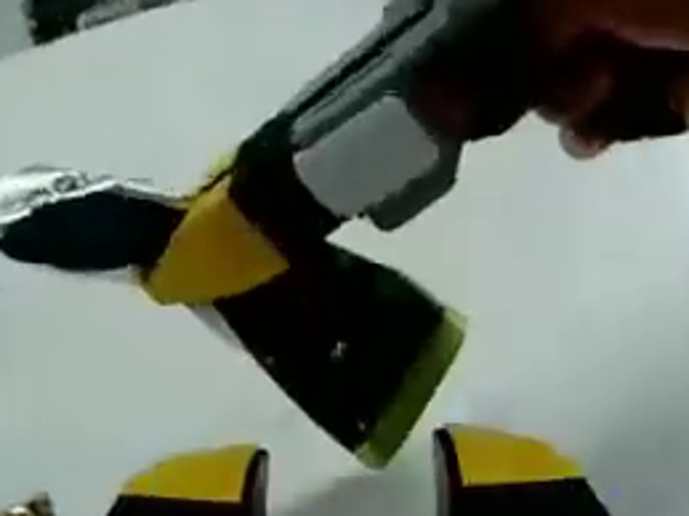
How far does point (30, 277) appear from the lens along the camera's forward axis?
0.344m

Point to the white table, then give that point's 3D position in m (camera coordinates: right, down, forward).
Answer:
(658, 283), at (0.177, 0.019, 0.285)

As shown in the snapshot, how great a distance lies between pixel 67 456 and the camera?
0.233 m

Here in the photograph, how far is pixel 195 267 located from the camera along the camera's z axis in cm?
13.9

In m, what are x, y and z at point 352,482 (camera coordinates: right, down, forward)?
(0.003, 0.093, 0.219)

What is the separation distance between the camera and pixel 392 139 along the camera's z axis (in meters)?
0.121

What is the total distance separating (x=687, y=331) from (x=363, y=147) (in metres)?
0.228

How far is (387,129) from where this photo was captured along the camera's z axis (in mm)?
120

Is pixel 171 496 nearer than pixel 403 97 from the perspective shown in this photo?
Yes

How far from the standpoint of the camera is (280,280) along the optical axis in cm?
15.6

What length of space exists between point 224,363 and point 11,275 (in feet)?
0.620

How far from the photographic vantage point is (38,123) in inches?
22.67

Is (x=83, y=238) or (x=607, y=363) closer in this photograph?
(x=83, y=238)

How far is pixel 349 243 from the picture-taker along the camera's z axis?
1.133 ft

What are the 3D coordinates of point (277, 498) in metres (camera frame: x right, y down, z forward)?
(-0.027, 0.099, 0.216)

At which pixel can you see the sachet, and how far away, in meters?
[27,192], 0.141 meters

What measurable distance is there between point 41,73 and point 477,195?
0.723 metres

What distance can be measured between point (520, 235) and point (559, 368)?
10.7 cm

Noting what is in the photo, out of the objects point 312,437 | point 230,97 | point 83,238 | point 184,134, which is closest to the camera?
point 83,238
